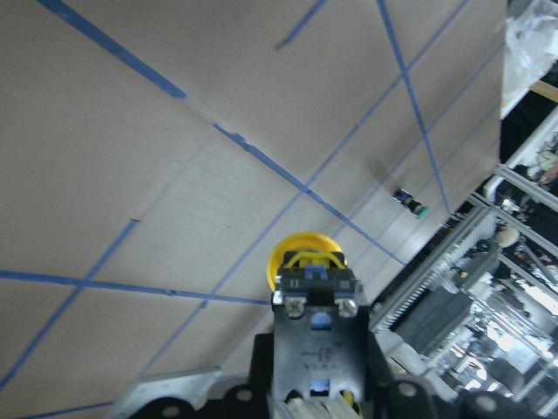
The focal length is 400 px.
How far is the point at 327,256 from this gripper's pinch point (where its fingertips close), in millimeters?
40

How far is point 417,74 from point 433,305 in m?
1.704

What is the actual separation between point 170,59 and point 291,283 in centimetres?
29.6

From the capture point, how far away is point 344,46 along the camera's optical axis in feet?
1.662

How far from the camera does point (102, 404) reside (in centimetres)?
67.0

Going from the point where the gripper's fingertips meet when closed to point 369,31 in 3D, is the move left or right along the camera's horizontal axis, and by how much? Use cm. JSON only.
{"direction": "right", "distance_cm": 10.0}

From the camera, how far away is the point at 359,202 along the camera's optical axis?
33.19 inches

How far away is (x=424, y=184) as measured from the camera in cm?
104.5

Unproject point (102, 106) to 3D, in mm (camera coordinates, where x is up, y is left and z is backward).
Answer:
(91, 155, -350)

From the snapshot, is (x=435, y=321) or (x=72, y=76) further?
(x=435, y=321)

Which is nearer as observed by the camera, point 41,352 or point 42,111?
point 42,111

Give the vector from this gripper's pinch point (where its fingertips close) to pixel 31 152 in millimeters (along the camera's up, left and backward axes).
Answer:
(106, 220, -175)

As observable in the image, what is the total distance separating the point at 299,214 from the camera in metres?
0.709

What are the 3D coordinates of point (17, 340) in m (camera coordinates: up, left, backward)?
(-0.146, 0.300, -0.457)

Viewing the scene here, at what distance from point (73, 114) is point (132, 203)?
0.126 m

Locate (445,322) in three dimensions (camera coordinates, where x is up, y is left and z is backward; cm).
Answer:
(-56.8, -83.9, -206.1)

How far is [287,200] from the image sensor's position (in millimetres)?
650

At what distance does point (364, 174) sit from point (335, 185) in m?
0.083

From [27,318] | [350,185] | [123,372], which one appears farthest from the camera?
[350,185]

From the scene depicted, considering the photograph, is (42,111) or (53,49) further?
(42,111)

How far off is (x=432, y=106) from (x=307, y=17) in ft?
1.456

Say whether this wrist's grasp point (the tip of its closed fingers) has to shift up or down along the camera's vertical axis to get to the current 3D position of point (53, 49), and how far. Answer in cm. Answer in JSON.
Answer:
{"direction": "up", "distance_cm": 17.7}

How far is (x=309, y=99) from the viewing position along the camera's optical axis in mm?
526

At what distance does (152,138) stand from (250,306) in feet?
1.602

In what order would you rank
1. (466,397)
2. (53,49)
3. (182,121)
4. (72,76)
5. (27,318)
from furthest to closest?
(27,318) → (182,121) → (72,76) → (53,49) → (466,397)

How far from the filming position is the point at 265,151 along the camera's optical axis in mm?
535

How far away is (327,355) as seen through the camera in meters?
0.127
